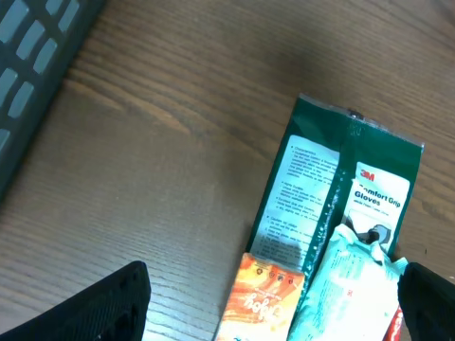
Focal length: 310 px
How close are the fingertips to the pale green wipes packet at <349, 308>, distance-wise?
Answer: roughly 17.9 centimeters
